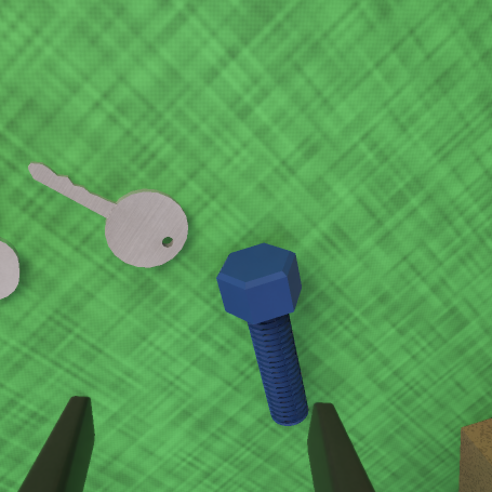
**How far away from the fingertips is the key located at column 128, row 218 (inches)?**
3.1 in in a straight line.

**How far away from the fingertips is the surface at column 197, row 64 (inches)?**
4.1 in in a straight line.

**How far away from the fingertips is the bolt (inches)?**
2.4 in in a straight line.

